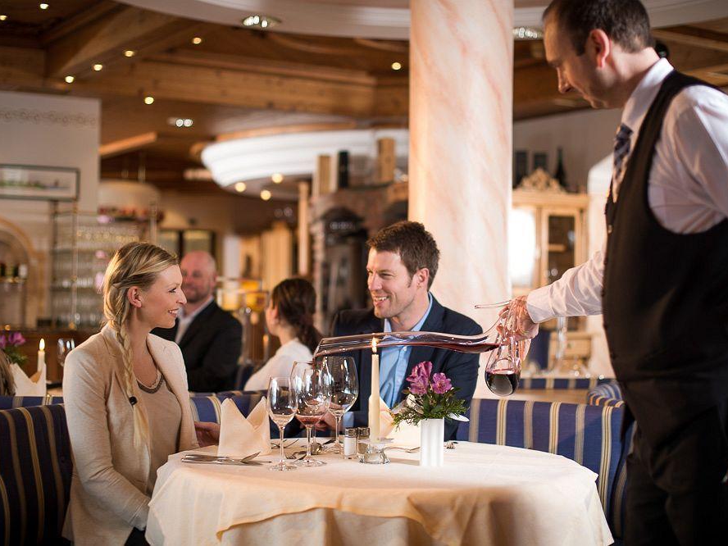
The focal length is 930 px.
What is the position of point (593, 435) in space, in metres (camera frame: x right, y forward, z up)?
(0.81, 3.26, -0.57)

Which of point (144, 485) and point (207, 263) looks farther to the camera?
point (207, 263)

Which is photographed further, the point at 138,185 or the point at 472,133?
the point at 138,185

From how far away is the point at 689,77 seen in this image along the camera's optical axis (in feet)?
5.03

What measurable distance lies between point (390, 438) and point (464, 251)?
213cm

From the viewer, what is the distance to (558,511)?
212 centimetres

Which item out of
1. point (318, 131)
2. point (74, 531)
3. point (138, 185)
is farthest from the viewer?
point (138, 185)

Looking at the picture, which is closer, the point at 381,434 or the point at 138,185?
the point at 381,434

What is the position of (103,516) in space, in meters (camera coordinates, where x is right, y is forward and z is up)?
(-0.72, 2.55, -0.67)

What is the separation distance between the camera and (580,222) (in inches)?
349

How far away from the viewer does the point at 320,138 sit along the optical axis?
37.1 feet

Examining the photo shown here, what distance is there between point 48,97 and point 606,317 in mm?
8591

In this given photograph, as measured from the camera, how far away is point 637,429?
163 cm

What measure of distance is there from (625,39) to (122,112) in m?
9.53

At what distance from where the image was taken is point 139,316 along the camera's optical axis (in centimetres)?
281

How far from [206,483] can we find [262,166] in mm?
10111

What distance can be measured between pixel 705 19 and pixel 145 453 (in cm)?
482

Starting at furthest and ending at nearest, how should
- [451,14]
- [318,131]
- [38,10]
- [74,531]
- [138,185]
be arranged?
1. [138,185]
2. [318,131]
3. [38,10]
4. [451,14]
5. [74,531]

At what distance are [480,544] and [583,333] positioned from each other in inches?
268

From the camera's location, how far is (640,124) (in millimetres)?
1560

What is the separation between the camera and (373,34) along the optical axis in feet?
21.3

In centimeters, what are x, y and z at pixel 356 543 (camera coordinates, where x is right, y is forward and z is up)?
(-2, 201, -59)

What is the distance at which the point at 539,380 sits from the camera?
14.7 feet
